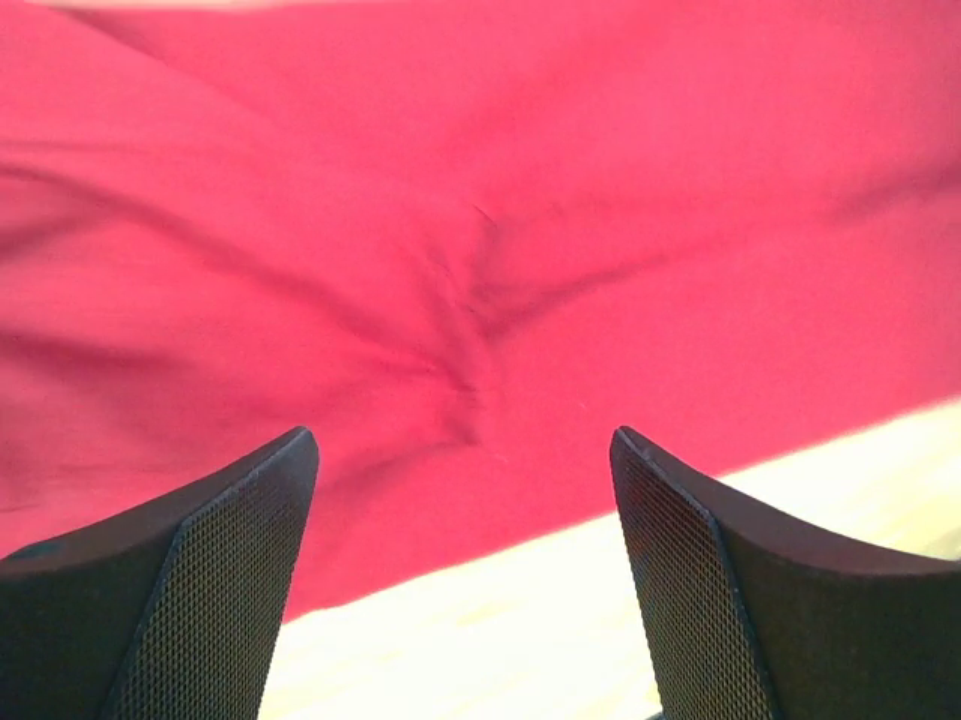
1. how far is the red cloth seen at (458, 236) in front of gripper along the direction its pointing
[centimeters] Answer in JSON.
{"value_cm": 13.1}
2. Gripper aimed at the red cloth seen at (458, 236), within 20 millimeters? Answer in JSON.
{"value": false}
